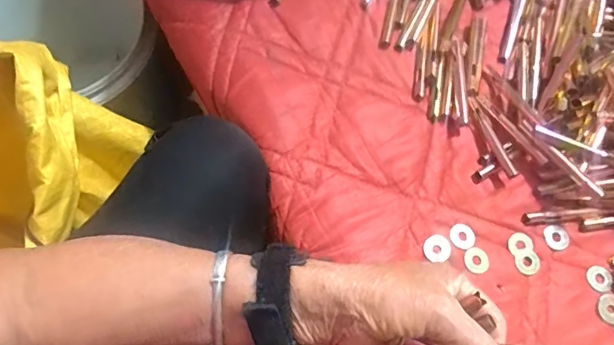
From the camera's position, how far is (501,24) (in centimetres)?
48.8

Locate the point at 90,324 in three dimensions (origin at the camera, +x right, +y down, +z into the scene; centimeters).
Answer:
(-13.1, 9.2, 28.3)

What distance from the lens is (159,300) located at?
29.0cm

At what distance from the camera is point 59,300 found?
279 mm

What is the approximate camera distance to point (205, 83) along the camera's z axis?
0.449 meters

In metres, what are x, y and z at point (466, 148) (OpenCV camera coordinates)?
(0.148, -0.022, 0.433)

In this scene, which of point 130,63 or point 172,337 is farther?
point 130,63

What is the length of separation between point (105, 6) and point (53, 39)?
0.150 m

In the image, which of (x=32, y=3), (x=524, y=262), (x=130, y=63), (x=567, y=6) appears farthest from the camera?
(x=32, y=3)

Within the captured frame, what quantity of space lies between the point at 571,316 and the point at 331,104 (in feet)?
0.892

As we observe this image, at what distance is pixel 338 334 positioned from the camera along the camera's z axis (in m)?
0.289

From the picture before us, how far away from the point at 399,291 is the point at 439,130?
209 mm

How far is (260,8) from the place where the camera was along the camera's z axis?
0.461m

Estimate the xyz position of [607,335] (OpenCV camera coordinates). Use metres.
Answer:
(0.242, 0.131, 0.378)

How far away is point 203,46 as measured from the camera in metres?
0.456

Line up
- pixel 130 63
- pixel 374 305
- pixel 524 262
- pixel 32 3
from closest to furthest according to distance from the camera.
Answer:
pixel 374 305 < pixel 524 262 < pixel 130 63 < pixel 32 3

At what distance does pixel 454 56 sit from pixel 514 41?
2.72 inches

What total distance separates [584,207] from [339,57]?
260mm

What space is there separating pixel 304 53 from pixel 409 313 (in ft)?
0.910

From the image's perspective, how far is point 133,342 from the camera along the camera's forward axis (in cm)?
29.6

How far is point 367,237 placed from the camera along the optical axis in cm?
39.2

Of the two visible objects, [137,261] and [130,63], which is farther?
[130,63]

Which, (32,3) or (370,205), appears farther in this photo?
(32,3)
